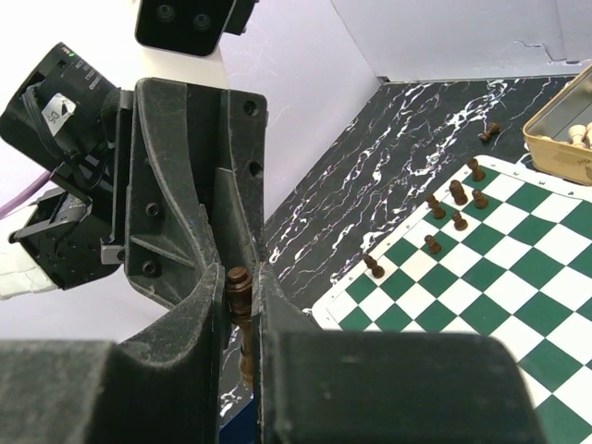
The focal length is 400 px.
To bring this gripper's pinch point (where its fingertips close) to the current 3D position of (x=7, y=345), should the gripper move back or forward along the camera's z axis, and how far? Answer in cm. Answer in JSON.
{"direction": "back", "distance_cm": 11.6}

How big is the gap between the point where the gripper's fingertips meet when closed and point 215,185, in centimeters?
6.1

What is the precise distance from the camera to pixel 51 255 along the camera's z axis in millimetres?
270

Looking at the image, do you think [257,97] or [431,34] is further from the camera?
[431,34]

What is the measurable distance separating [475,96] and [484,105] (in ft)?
0.118

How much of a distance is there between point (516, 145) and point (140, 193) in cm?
54.6

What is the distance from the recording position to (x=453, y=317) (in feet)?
1.514

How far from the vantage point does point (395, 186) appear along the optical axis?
0.660 m

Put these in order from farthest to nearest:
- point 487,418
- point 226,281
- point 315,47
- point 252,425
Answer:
point 315,47 → point 252,425 → point 226,281 → point 487,418

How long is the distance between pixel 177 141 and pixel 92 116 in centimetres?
9.3

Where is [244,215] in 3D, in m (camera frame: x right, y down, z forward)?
(-0.023, -0.003, 0.177)

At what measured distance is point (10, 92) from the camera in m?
0.568

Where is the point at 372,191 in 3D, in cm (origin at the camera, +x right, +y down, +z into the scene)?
(12.5, -5.0, 68.3)

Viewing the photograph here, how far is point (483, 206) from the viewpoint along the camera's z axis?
534 mm

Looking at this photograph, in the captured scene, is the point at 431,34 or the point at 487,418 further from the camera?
the point at 431,34

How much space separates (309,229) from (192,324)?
633mm

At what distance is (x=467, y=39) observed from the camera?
27.27 inches

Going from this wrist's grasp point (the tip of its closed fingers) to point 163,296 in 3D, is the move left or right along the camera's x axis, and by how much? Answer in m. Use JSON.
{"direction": "left", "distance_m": 0.042}

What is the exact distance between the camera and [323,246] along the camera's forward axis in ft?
2.185

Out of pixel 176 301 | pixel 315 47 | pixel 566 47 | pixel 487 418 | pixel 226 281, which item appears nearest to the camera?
pixel 487 418

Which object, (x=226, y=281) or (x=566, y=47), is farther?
(x=566, y=47)

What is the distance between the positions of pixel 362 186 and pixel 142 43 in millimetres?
551

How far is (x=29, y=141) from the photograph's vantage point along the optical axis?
23.9 centimetres

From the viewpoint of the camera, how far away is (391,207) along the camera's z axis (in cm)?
63.2

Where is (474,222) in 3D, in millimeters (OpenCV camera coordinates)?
(224, 1, 527)

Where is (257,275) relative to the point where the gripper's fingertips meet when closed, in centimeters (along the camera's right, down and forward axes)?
(0.8, -0.2, -2.1)

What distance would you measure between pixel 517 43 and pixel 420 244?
361mm
